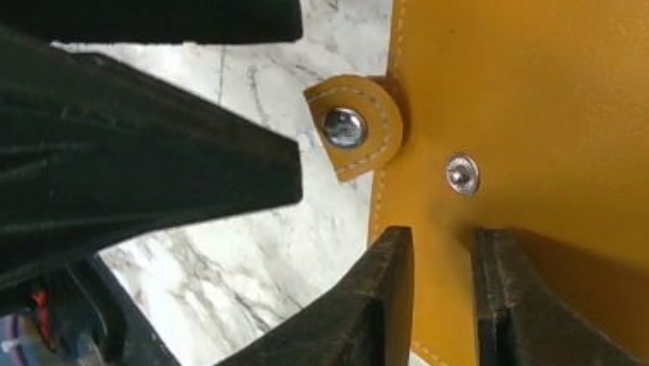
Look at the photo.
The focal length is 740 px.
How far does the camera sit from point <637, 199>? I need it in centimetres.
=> 12.0cm
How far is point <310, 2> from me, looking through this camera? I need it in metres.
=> 0.208m
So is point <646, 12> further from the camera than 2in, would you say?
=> Yes
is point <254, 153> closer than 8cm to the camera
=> No
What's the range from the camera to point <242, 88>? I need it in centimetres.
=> 24.7cm
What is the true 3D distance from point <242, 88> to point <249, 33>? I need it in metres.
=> 0.082m
